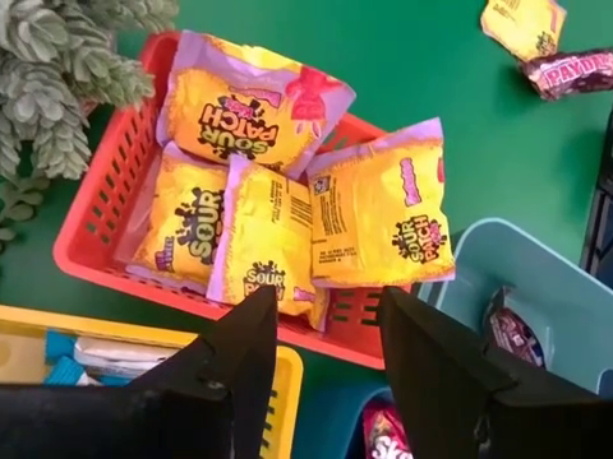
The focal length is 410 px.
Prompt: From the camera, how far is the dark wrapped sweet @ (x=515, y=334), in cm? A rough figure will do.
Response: I'd estimate 26 centimetres.

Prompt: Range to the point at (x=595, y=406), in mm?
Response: Somewhere near 39 millimetres.

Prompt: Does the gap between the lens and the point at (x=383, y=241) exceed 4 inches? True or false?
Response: True

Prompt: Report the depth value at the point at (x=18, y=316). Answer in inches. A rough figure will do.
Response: Roughly 5 inches from the viewpoint.

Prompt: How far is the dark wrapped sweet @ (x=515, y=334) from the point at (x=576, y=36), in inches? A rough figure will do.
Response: 12 inches or so.

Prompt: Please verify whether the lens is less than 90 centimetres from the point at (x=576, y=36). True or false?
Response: True

